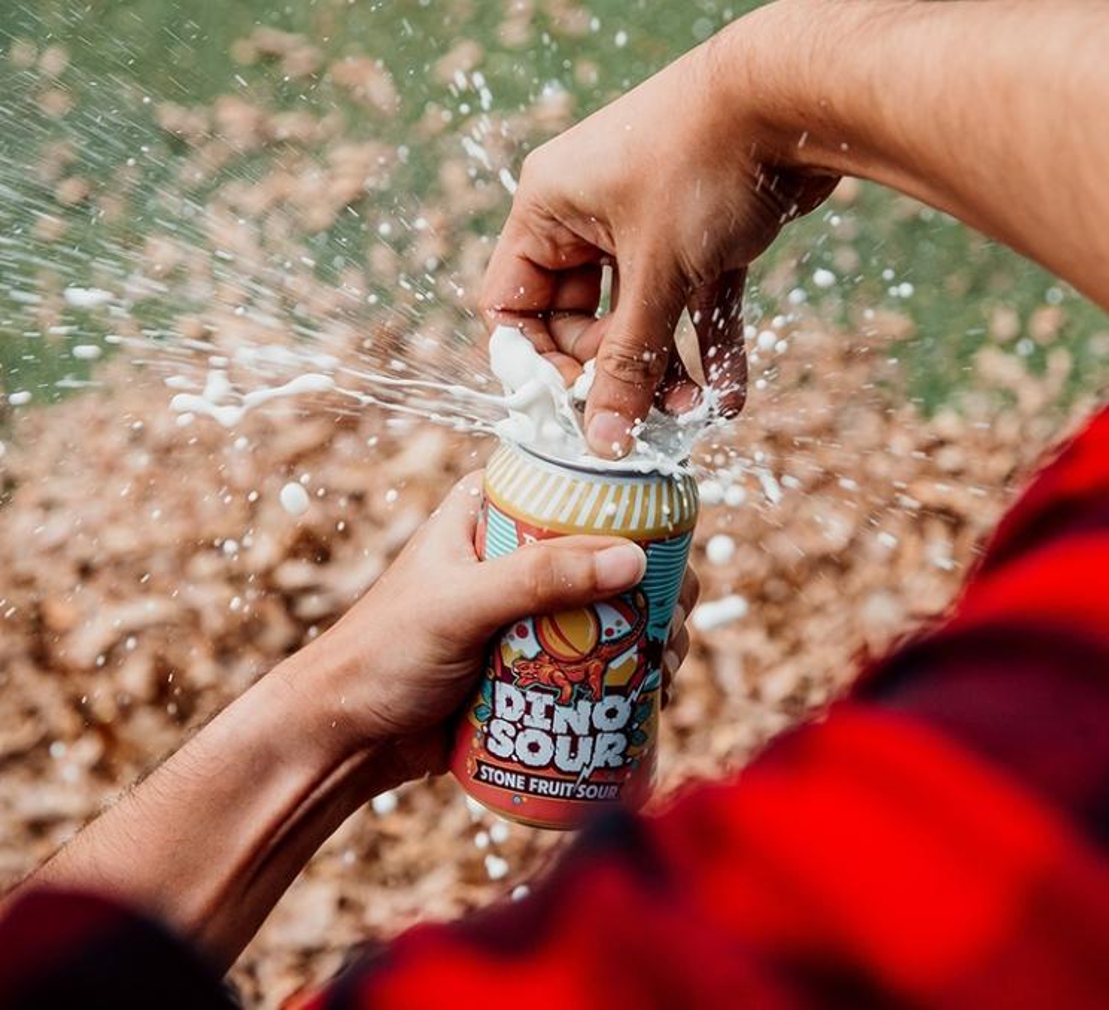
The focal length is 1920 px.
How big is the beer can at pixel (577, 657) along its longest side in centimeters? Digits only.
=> 11.6
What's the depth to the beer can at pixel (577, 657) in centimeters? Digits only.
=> 59.4
